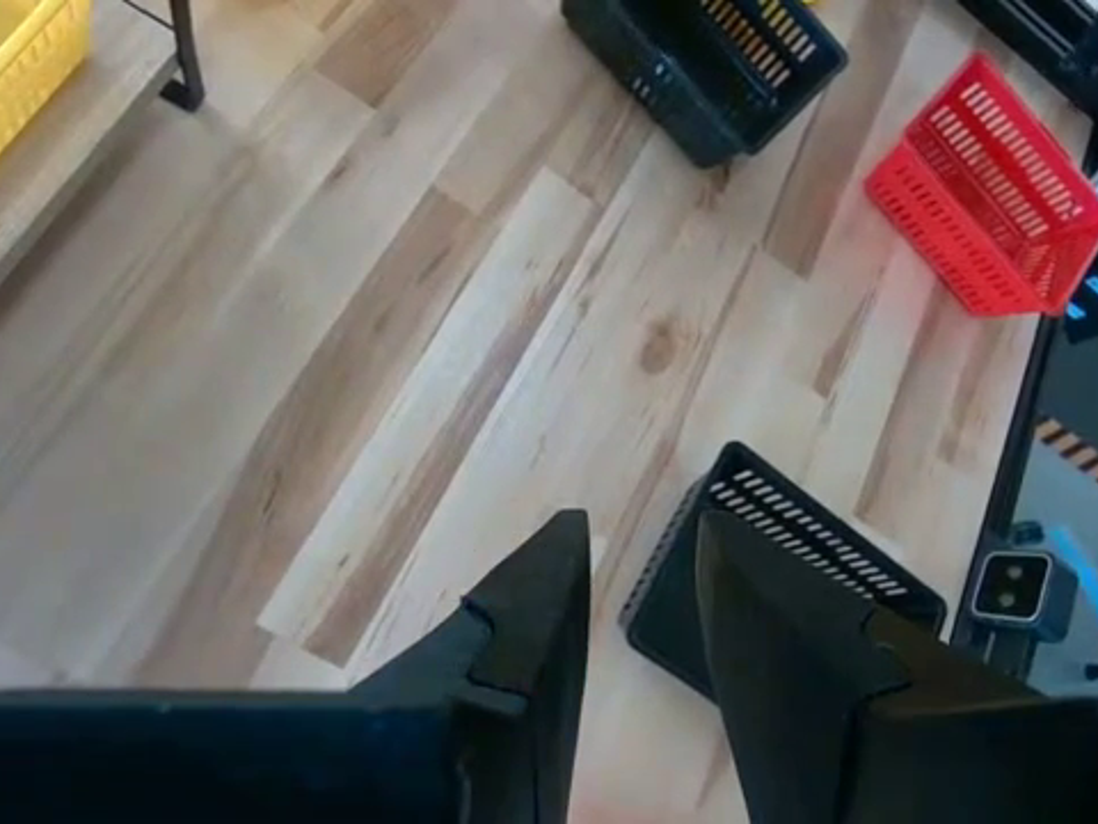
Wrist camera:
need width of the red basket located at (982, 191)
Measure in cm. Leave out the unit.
15.9
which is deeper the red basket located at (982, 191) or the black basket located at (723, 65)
red basket
